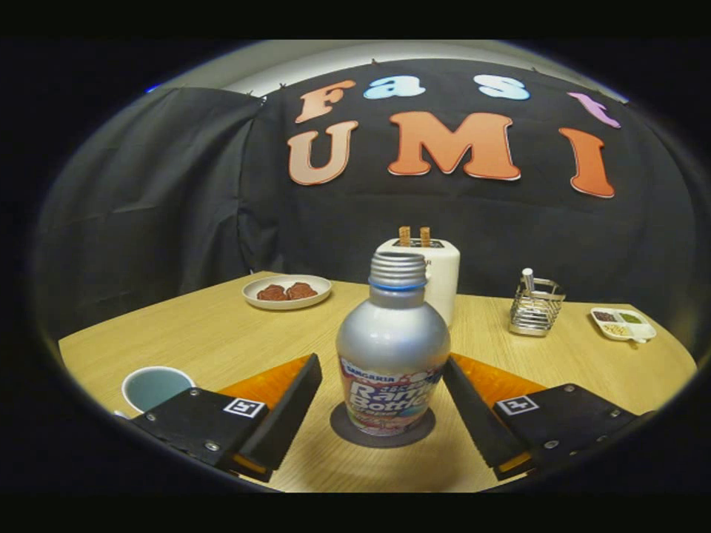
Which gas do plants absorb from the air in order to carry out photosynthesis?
Plants absorb carbon dioxide from the air in order to carry out photosynthesis.
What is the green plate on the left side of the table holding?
The plate is not green but whitish, and it holds brown pieces of food.
Which one is less deep in the scene, the wooden table seen at (x=220, y=333) or the point at (x=398, y=103)?
The wooden table seen at (x=220, y=333) is in front.
i need the depth for the point at (x=397, y=410)
The point at (x=397, y=410) sits about 4.9 inches away.
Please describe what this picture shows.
The picture shows a wooden table set against black curtains bearing large colourful letters, with a metallic bottle between two gripper fingers and a toaster, a plate of brown food, a cup, a wire holder and a divided dish around it.
